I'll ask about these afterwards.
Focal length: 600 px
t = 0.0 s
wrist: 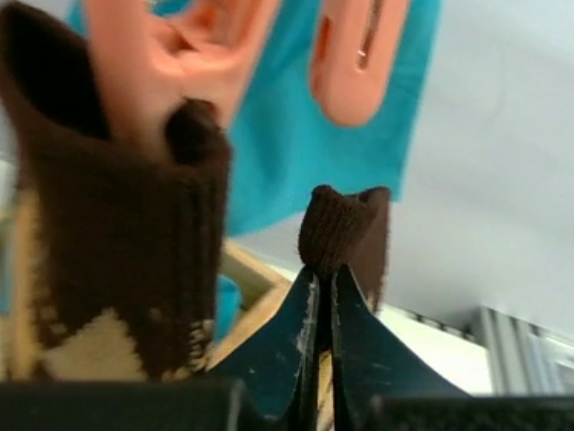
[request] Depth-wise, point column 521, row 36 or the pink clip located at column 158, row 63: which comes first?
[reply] The pink clip located at column 158, row 63
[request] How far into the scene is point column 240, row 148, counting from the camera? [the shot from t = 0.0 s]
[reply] 0.34 metres
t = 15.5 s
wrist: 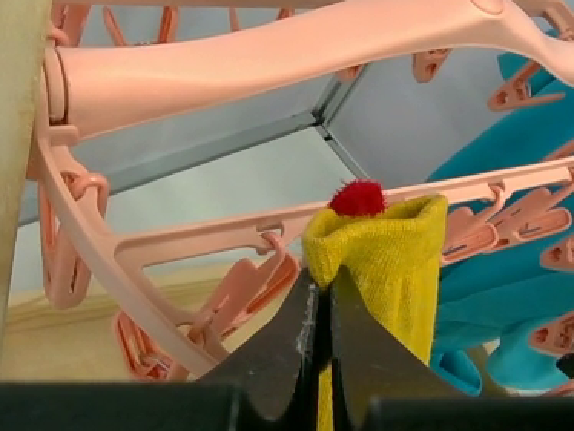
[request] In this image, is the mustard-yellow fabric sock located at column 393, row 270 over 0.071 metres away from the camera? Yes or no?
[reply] Yes
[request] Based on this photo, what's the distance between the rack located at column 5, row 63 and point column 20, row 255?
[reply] 0.50 metres
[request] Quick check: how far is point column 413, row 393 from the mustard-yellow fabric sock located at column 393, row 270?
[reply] 0.07 metres
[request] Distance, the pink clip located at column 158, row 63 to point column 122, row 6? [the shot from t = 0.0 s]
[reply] 0.01 metres
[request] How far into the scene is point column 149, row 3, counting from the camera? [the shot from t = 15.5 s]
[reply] 0.22 metres
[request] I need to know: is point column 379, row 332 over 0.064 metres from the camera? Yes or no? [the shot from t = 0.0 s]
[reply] Yes
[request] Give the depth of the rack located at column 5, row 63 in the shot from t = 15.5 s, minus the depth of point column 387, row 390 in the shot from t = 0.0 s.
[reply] 0.07 metres
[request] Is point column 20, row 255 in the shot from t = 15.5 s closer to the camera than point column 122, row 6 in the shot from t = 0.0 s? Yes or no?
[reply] No
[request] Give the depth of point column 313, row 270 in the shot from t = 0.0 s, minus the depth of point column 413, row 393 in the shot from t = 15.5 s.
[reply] 0.06 metres
